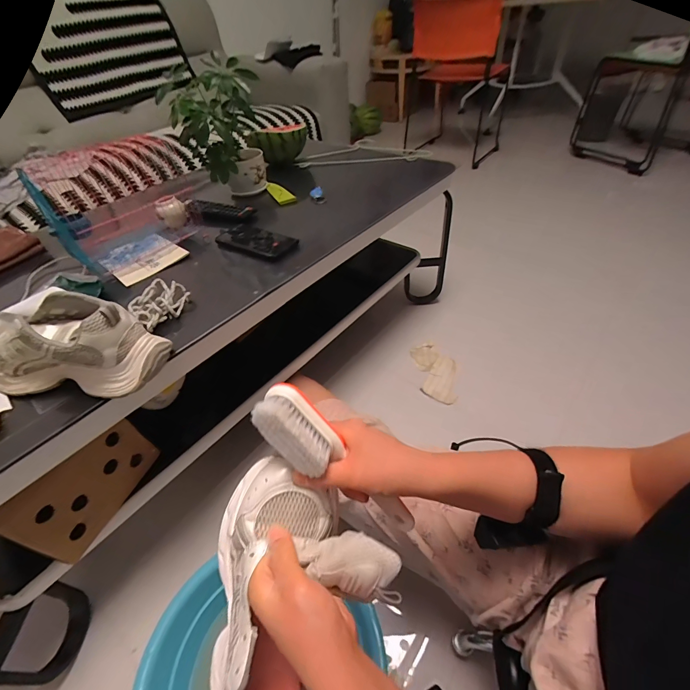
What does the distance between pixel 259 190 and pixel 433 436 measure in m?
0.765

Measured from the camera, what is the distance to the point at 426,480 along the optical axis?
12.07 inches

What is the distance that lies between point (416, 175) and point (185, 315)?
2.805 ft

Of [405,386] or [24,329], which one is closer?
[24,329]

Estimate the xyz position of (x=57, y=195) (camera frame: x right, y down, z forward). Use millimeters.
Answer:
(-979, -507, 1190)

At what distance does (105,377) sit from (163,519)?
52.8cm

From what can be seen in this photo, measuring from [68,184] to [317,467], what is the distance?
1424 mm

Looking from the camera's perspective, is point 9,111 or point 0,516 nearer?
point 0,516

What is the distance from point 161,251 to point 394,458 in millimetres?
624

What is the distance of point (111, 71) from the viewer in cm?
147.7

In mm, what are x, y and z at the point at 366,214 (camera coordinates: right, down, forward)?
(83, -498, 1339)

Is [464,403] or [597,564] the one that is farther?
[464,403]

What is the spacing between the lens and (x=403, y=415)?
3.138ft

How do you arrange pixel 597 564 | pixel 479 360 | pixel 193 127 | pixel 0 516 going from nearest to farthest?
pixel 597 564
pixel 0 516
pixel 193 127
pixel 479 360

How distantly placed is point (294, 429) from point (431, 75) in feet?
9.089

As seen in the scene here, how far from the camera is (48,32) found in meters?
1.316

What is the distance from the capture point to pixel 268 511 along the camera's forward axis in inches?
12.11

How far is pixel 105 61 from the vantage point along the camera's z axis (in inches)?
57.62

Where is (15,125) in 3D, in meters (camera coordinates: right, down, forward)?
(-1.290, -0.861, 1.370)

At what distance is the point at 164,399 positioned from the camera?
2.280ft

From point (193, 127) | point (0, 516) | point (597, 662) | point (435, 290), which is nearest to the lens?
point (597, 662)

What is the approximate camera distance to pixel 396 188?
117.1 centimetres

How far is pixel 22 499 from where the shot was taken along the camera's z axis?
45.9 cm
